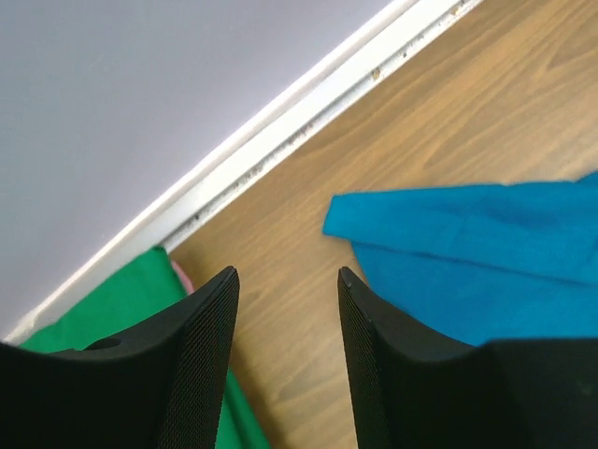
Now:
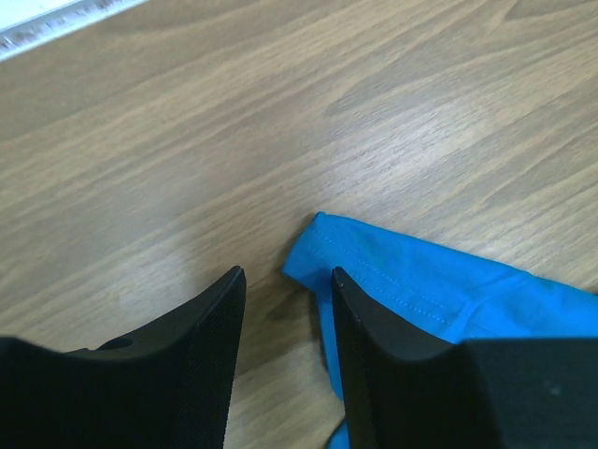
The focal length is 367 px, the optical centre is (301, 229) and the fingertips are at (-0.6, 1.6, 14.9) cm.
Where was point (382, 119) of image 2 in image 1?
[464, 161]
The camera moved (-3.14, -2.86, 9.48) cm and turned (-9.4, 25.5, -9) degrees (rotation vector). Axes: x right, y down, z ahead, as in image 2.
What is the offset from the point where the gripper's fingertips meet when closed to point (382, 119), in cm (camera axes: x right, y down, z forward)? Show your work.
In image 1: (464, 161)
Lens distortion: small
Without the rotation = (464, 161) rotated by (9.4, -25.5, 9) degrees = (307, 118)
Parallax in x = 307 - 382 = -75 px
Pixels from centre = 307 - 301 = 6 px
Depth = (focal length * move right - pixels from centre * move ahead) / parallax = (367 * (-3.14) - 6 * 9.48) / (-75) = (-1152.38 - 56.88) / (-75) = -1209.26 / (-75) = 16.1 cm
Right of the camera = (x - centre x) * depth / focal length = (382 - 301) * 16.1 / 367 = 3.6 cm
Down from the camera = (y - centre y) * depth / focal length = (119 - 229) * 16.1 / 367 = -4.8 cm
Offset = (right, down, depth) - fingertips = (3.6, -4.8, 16.1) - (-0.6, 1.6, 14.9) = (4.2, -6.4, 1.2) cm
Between the fingers? no
